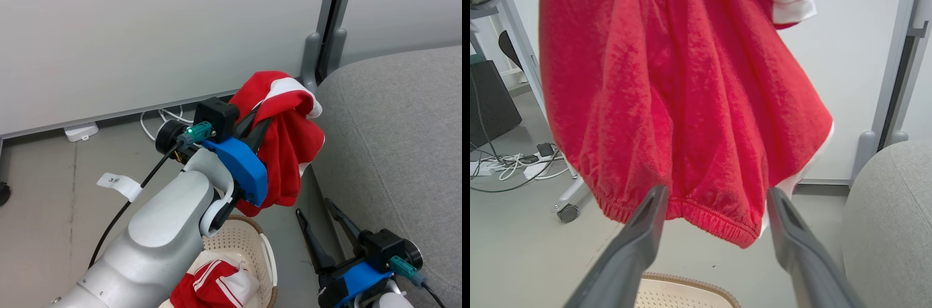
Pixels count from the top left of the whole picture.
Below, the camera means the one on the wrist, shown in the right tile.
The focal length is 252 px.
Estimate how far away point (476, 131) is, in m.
1.46
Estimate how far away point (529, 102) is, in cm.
224.0
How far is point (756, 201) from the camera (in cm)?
15.3
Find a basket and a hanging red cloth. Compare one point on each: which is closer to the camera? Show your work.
Basket: pixel (701, 284), depth ≈ 43.3 cm
Hanging red cloth: pixel (680, 100), depth ≈ 14.4 cm
Comparison: 14.4 < 43.3
Answer: hanging red cloth
